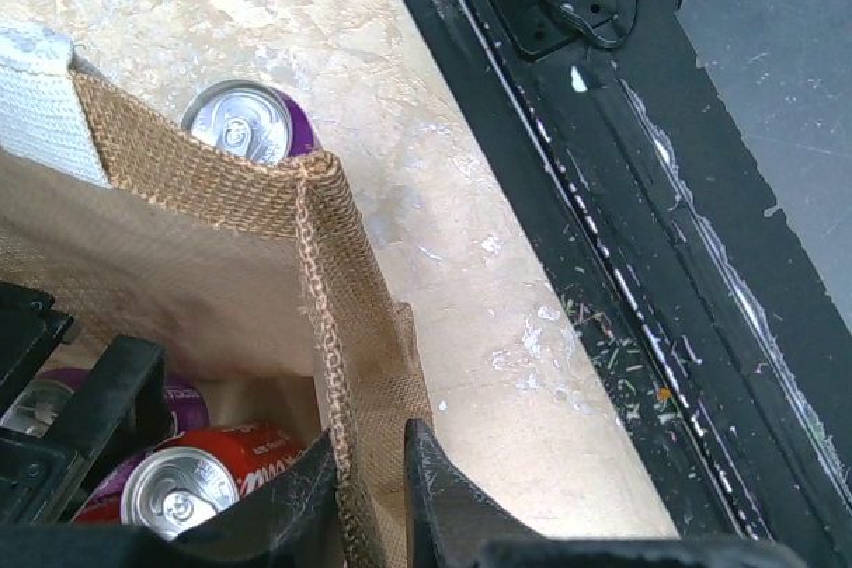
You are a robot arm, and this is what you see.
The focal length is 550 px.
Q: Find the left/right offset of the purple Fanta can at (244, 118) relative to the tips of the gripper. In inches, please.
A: left: 2.7 inches
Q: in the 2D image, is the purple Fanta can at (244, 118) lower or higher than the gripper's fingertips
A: higher
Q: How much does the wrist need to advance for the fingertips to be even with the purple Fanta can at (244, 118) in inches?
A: 6.6 inches
